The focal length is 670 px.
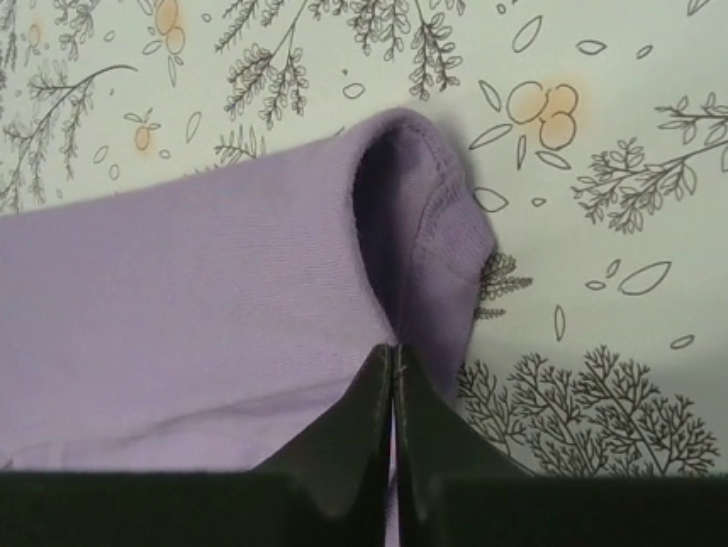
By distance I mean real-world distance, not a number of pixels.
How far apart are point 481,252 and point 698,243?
4.7cm

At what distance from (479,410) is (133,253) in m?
0.146

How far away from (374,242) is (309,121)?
4.1 cm

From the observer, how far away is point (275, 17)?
18.9 centimetres

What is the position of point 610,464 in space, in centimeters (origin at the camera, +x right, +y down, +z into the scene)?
(5.2, 4.0, 13.7)

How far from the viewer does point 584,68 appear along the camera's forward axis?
0.133 metres

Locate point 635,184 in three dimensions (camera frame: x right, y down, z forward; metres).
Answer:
(0.053, -0.018, 0.128)

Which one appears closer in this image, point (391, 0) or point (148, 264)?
point (391, 0)

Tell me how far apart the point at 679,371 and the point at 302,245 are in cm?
9.9

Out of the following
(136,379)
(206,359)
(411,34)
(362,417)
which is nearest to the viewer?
(362,417)

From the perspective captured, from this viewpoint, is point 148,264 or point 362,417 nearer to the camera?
point 362,417

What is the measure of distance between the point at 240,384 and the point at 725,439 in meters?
0.138

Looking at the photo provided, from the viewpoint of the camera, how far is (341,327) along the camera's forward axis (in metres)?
0.177

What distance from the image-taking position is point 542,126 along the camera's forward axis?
14.0 cm

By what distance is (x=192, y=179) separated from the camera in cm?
21.6

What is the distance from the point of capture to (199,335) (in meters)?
0.219

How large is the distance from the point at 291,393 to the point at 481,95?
0.330 feet

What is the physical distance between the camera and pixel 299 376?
7.56 inches

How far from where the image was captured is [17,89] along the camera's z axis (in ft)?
0.968

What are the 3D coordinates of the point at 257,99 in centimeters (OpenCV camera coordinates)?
(-3.1, -5.1, 19.7)

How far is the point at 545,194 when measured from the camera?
14.1cm

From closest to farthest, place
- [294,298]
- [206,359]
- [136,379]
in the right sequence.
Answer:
[294,298] < [206,359] < [136,379]

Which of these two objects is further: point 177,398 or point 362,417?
point 177,398
